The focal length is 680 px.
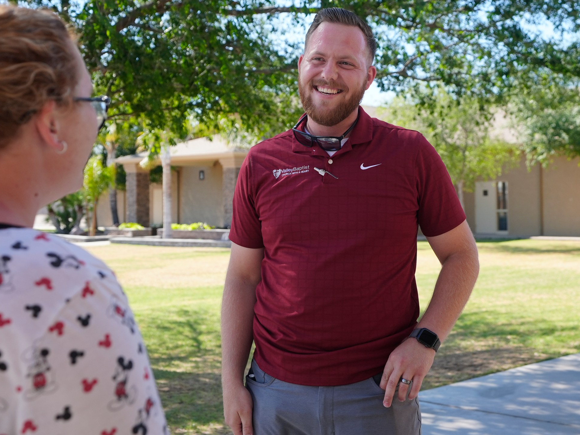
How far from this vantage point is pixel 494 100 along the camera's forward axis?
32.4ft

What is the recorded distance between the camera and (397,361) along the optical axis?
7.37 ft

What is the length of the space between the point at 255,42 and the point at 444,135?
2298 cm

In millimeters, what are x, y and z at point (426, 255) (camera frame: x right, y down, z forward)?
(4409, 1227, 22065)

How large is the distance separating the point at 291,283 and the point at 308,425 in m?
0.49

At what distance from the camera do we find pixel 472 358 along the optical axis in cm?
761

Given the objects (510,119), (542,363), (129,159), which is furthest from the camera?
(129,159)

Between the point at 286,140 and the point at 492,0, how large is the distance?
20.6 feet

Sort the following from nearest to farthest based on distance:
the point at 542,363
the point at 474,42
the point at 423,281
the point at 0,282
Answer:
1. the point at 0,282
2. the point at 542,363
3. the point at 474,42
4. the point at 423,281

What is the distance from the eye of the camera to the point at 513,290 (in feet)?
43.9

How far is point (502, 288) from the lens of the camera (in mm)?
13632

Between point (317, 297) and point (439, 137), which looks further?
point (439, 137)

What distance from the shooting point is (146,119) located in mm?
8499

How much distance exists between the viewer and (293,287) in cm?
238

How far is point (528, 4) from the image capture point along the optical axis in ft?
26.2

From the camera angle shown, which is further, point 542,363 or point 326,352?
point 542,363

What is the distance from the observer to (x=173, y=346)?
865 cm

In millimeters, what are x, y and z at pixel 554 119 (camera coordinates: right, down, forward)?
(9493, -3515, 24672)

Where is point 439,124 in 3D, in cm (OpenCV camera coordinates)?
(600, -375, 2737)

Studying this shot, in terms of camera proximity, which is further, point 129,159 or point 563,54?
point 129,159

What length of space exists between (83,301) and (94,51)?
587 centimetres

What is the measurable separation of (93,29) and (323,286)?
4796mm

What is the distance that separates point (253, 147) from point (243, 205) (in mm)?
237
